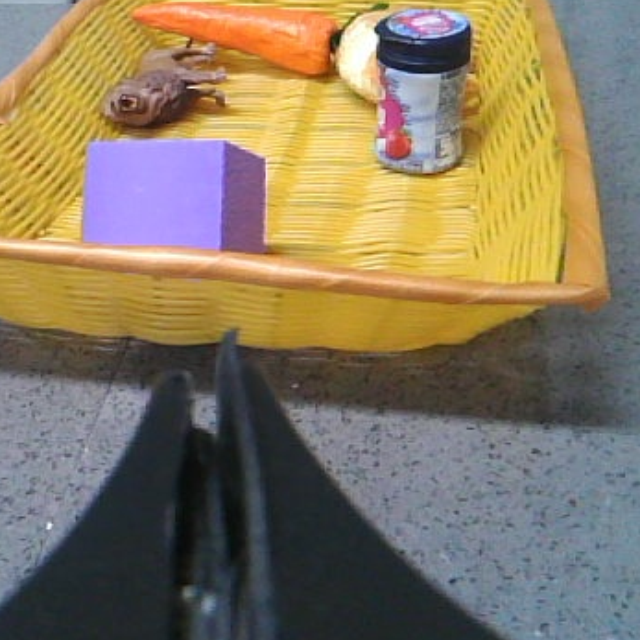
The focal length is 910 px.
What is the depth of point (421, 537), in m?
0.302
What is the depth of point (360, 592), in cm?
6.8
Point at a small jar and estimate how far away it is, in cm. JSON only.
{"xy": [423, 87], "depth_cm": 46.2}
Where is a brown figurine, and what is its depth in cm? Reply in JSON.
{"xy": [159, 94], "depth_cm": 55.0}
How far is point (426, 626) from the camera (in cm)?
6.3
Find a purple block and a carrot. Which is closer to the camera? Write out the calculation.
Purple block: at (170, 192), depth ≈ 34.8 cm
Carrot: at (238, 39), depth ≈ 60.8 cm
Comparison: 34.8 < 60.8
Answer: purple block
